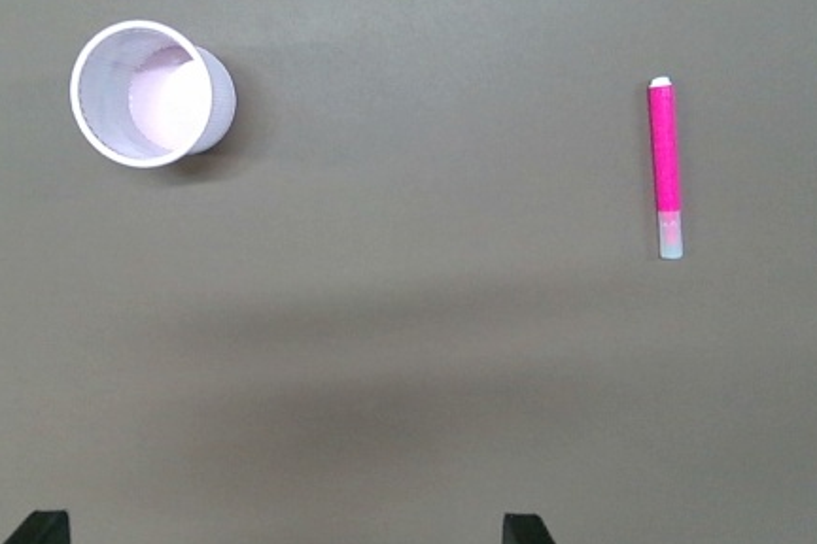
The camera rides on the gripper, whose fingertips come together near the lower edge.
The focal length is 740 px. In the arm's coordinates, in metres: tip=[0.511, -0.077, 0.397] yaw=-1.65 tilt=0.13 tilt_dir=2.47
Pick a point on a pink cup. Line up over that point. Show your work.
Pink cup: at (150, 93)
Spot straight below the gripper: (359, 231)
Gap right in the picture ≈ -0.154 m
Gap up in the picture ≈ 0.107 m
Picture right, in the arm's axes = (cos(yaw), sin(yaw)) = (cos(-1.65), sin(-1.65)) = (-0.079, -0.997)
Picture up, in the arm's axes = (-sin(yaw), cos(yaw)) = (0.997, -0.079)
Move = gap right · picture right + gap up · picture up = -0.154 · (-0.079, -0.997) + 0.107 · (0.997, -0.079) = (0.119, 0.145) m
Target = tip + move = (0.511, -0.077) + (0.119, 0.145) = (0.630, 0.068) m
Distance to move = √(0.119² + 0.145²) = 0.188 m
Lined up before moving (within 0.02 m)? 0.188 ≥ 0.02, so no
